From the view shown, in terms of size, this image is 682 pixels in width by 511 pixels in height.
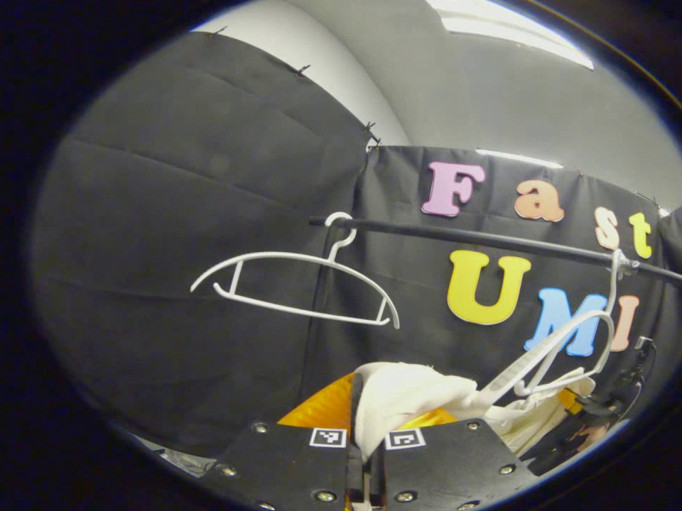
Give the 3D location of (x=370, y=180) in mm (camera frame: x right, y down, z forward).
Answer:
(155, -470, 1182)

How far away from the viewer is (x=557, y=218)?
2.012 ft

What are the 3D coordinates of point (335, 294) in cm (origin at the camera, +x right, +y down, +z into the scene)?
(-2.4, 18.2, 93.0)

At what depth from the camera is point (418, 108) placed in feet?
7.669

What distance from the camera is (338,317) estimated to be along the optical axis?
0.390 meters

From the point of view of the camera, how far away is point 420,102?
2.210 meters

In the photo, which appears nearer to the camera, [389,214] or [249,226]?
[249,226]

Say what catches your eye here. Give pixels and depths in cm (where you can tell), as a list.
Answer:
- cream garment (402, 397)
- black rail (494, 241): 23.2 cm

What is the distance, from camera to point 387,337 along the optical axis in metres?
0.789

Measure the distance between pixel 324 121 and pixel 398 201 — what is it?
2.032 feet

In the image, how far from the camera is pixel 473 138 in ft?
7.606

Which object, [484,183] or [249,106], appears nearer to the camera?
[249,106]

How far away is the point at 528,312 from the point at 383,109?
2.953 meters

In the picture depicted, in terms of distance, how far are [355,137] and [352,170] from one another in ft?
0.892

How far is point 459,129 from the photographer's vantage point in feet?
7.612

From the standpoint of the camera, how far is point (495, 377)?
0.560 metres

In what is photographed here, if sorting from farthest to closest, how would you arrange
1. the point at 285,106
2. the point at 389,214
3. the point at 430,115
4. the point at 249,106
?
the point at 430,115
the point at 389,214
the point at 285,106
the point at 249,106

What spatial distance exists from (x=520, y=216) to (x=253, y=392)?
1.398m
